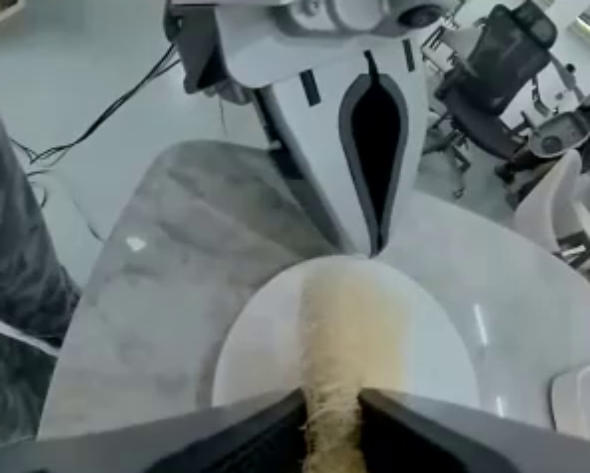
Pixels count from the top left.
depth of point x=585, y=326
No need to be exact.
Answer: around 28 centimetres
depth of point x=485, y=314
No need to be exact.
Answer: around 21 centimetres
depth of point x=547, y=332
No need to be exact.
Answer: around 24 centimetres
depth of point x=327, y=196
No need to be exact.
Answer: around 13 centimetres
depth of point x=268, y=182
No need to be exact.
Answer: around 19 centimetres
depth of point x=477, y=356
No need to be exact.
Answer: around 18 centimetres
